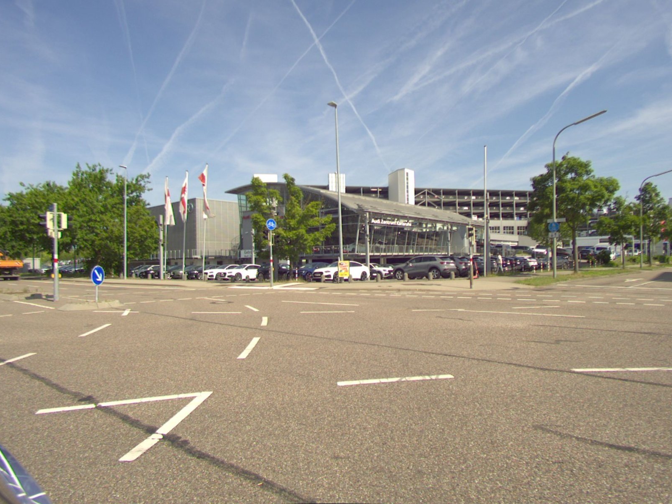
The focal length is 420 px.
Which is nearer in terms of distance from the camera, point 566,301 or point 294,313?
point 294,313

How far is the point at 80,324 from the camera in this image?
9.79m

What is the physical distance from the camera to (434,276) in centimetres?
2768

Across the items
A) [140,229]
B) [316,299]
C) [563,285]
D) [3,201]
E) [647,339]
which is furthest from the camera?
[3,201]

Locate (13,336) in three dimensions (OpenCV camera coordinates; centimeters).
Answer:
(-647, 165, 839)

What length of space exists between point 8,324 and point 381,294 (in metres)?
12.8

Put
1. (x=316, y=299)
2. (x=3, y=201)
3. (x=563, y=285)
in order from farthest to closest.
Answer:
(x=3, y=201) → (x=563, y=285) → (x=316, y=299)

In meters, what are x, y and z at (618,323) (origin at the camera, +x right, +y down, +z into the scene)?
(5.78, 1.42, 8.60)

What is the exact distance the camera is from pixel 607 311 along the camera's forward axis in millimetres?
10779

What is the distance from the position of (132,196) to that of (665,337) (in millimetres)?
49686

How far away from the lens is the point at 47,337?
327 inches

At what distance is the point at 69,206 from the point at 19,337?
4323 cm

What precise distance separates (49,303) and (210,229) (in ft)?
180

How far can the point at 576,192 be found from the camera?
26.1 metres

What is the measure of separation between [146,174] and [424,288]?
3999 centimetres

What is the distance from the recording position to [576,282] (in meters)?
24.8

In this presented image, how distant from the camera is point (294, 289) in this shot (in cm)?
2236

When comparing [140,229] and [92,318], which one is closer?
[92,318]

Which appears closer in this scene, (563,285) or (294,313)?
(294,313)

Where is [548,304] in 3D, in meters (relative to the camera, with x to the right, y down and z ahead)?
(6.56, 1.57, 12.94)

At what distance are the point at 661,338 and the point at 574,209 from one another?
22.6m

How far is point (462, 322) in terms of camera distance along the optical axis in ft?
29.9

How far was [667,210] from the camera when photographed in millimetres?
42991
